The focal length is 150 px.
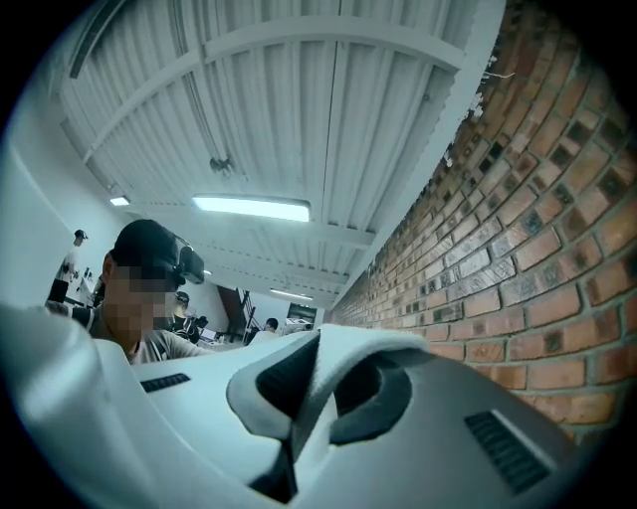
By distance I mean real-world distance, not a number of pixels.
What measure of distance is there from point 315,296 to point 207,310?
451.0 cm

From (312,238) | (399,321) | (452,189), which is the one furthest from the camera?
(312,238)

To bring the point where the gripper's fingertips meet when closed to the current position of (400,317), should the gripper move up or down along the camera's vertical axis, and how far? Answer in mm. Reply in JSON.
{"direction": "down", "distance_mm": 251}

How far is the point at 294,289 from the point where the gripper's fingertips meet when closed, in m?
4.241

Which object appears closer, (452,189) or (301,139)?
(452,189)

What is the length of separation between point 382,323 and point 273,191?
1512mm

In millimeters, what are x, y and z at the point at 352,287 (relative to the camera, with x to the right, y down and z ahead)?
(433, 434, 2026)

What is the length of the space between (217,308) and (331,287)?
17.518ft

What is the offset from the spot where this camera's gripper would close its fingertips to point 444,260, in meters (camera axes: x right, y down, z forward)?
(0.446, -0.037, 0.345)

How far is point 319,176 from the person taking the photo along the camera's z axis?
1211 mm

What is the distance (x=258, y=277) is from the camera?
13.828 ft

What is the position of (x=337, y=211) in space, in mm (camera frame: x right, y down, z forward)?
(173, -471, 1531)

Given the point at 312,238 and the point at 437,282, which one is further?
the point at 312,238

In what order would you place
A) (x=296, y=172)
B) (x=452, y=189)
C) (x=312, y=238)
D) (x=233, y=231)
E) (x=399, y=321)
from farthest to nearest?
(x=233, y=231), (x=312, y=238), (x=296, y=172), (x=399, y=321), (x=452, y=189)

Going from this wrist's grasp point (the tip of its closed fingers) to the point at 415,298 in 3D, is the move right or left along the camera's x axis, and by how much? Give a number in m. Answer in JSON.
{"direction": "right", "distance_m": 0.419}

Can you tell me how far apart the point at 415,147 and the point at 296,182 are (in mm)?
1016

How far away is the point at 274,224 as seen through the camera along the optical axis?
1.700 meters

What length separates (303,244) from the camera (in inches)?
88.08

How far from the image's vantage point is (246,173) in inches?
50.26

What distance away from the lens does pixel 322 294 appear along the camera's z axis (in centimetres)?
417.2

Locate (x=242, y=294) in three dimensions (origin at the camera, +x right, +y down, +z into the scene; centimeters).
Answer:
(-356.2, 173.8, 624.8)

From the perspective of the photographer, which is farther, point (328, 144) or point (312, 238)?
point (312, 238)

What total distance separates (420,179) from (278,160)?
1.083 metres

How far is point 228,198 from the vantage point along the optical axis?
104.6cm

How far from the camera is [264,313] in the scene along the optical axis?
650.8 centimetres

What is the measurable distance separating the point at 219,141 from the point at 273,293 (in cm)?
382.8

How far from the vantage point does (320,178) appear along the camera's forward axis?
122.3 cm
